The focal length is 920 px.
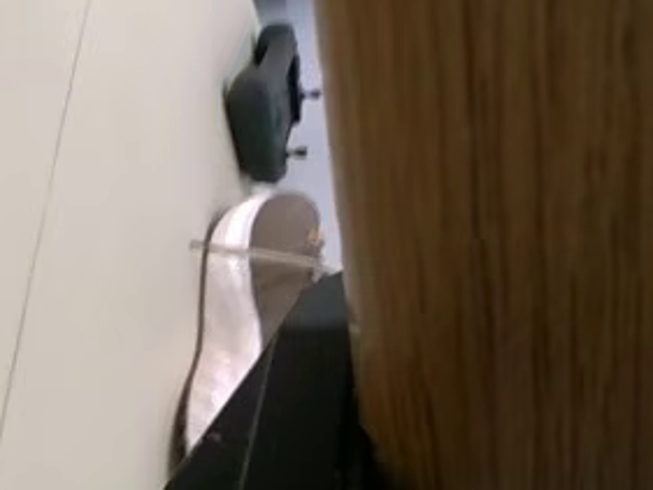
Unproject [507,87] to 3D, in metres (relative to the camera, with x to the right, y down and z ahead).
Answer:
(0.010, -0.009, 0.051)

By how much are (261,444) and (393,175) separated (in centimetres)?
2.4

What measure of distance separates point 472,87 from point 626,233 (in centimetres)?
1.3

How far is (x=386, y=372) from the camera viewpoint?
2.43 inches

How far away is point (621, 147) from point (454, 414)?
2.1 cm

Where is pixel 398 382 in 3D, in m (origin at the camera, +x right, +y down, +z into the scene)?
(0.005, 0.009, 0.061)

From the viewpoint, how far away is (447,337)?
0.188 feet

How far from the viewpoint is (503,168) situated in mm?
52

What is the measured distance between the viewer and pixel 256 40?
76.5 cm

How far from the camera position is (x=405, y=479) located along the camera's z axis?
2.56 inches

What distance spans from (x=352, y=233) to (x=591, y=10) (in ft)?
0.066

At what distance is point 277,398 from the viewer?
2.81 inches

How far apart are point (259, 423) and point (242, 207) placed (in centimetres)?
51.5

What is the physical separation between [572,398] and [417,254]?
0.014m

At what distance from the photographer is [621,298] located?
0.054 metres

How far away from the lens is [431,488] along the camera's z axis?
0.209ft

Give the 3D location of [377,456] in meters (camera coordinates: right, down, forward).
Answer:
(0.004, 0.015, 0.067)

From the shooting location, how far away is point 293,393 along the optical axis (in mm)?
71
